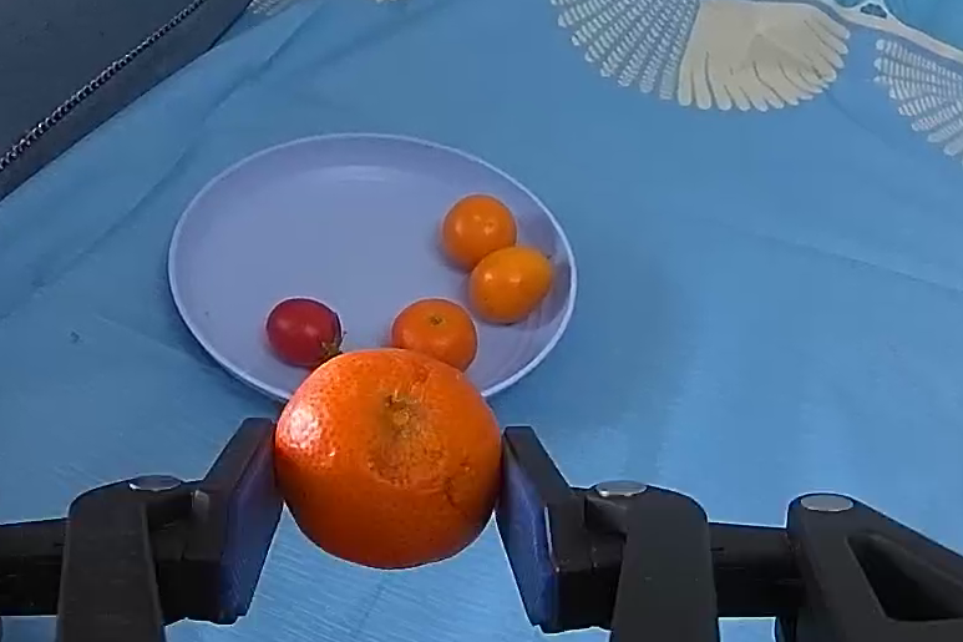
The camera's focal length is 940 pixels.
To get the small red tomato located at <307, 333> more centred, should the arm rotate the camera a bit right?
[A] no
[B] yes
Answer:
A
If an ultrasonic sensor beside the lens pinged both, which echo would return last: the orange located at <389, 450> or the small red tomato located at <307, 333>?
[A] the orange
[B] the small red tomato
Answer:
B
